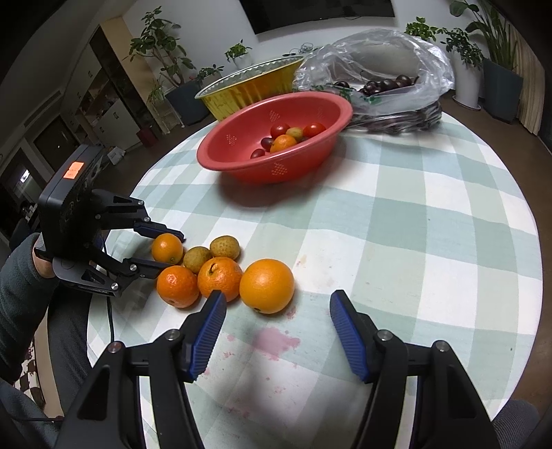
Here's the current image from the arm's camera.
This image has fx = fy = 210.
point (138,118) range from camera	232.3 cm.
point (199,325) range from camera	8.5 cm.
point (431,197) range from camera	16.2 cm.
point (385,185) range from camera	18.7 cm.
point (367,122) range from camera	23.1 cm.
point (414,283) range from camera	12.9 cm.
